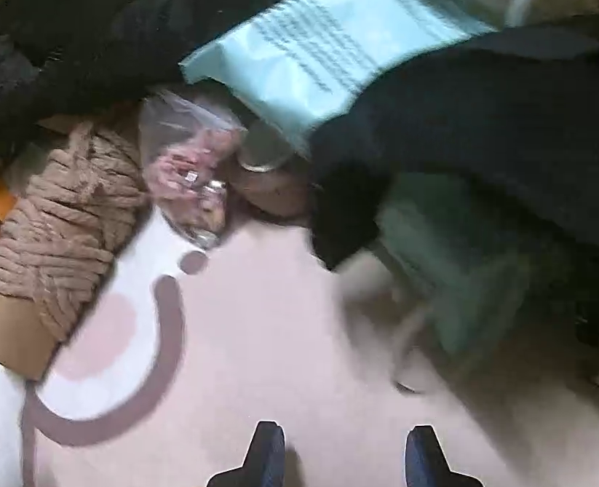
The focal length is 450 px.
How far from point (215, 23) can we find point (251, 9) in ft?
0.05

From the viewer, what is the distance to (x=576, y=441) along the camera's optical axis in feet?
0.32

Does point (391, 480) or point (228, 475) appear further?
point (391, 480)

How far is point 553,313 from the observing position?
118 millimetres

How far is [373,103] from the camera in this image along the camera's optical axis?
0.289ft

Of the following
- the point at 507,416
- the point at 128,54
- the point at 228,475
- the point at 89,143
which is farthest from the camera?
the point at 89,143

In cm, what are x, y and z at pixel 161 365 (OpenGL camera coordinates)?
(-5.2, -4.3, -15.5)

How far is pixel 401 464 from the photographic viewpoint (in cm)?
11.2

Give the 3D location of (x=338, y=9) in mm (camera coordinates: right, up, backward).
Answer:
(11, 77, -131)

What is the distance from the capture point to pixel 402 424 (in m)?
0.12

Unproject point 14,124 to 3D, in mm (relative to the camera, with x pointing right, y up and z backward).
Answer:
(-129, 59, -169)

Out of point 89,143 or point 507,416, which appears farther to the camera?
point 89,143

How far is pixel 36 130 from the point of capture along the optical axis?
0.20 m

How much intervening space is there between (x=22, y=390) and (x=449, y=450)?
185mm

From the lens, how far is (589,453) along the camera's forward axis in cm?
9.4

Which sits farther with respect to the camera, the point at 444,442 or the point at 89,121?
the point at 89,121

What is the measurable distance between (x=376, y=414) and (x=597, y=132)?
0.10 meters

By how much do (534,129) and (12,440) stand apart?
0.734ft

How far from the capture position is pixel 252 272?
6.46 inches

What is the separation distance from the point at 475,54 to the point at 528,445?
0.10m

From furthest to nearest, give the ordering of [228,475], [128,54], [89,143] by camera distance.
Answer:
[89,143] > [128,54] > [228,475]

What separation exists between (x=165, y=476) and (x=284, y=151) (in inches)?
4.65

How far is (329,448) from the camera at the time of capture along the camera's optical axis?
121mm
